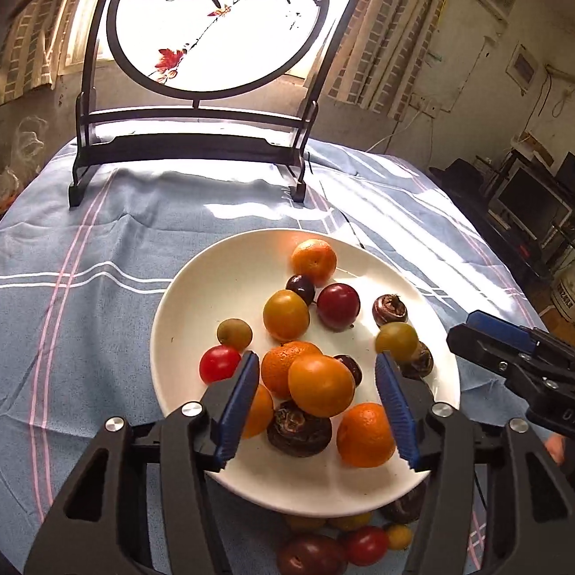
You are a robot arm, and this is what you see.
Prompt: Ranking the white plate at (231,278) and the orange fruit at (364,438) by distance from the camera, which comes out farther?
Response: Looks like the white plate.

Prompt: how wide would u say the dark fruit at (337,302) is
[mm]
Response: Close to 38 millimetres.

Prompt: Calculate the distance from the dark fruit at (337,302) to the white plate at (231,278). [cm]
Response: That's roughly 9.6 centimetres.

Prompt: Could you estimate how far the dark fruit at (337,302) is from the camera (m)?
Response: Maybe 0.229 metres.

